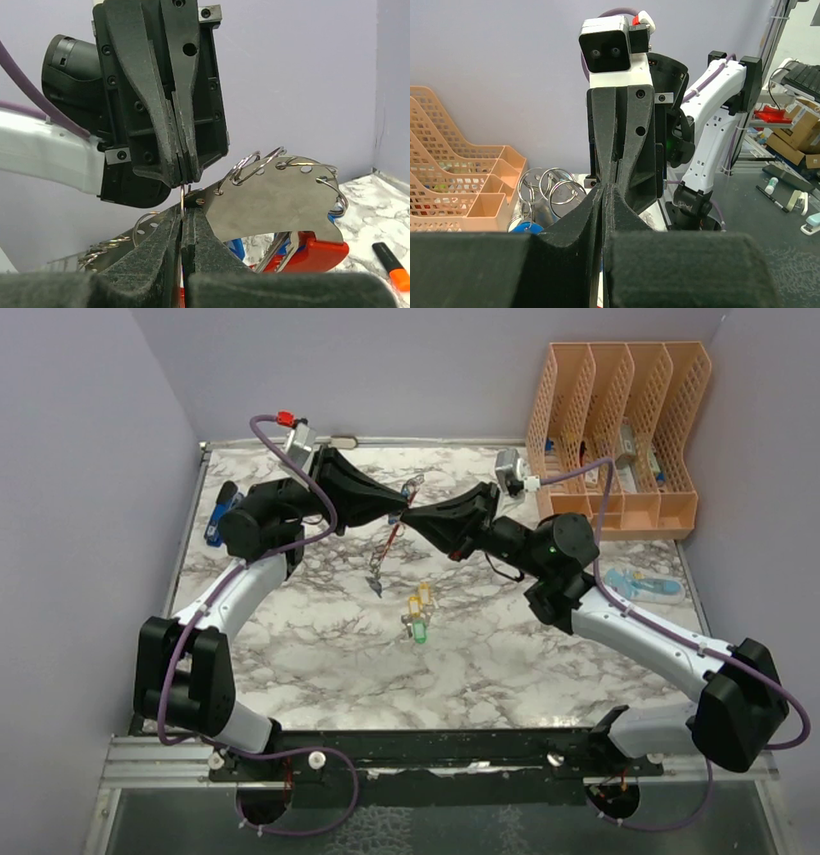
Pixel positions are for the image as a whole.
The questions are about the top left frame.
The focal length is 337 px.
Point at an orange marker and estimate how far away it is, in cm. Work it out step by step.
Position in the image: (393, 267)
Endpoints: (375, 243), (408, 291)
Apparent span = √((408 − 375)² + (291 − 243)²) = 58 px
True span ≈ 10.0 cm
Distance = focal length × true span / apparent span = 337 × 10.0 / 58 = 58.1 cm
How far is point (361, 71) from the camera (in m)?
0.752
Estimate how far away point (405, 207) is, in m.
0.692
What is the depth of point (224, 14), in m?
0.625
